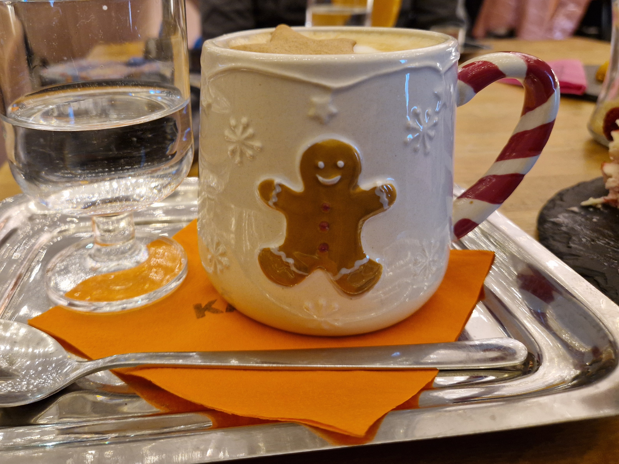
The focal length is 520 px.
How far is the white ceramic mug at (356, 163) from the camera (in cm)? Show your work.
Opposite edges: (199, 124), (553, 124)
Physical size ≈ 12.4 cm
Size in pixels = 553 − 199 = 354 px
Distance = focal length × physical size ÷ size in pixels = 520 × 12.4 ÷ 354 = 18.2 cm
